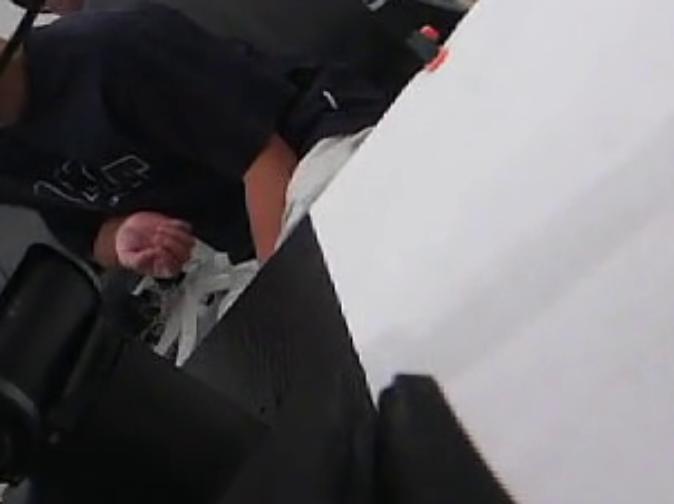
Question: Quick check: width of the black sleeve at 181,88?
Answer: approx. 23.0 centimetres

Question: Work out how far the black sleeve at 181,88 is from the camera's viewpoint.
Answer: approx. 136.5 centimetres

